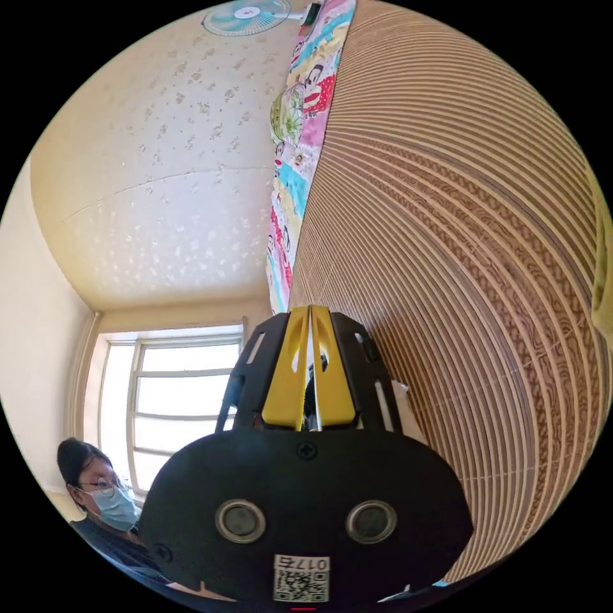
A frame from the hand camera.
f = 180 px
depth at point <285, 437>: 4.7 cm
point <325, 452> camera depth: 4.3 cm
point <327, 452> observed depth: 4.3 cm
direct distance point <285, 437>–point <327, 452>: 1.4 cm
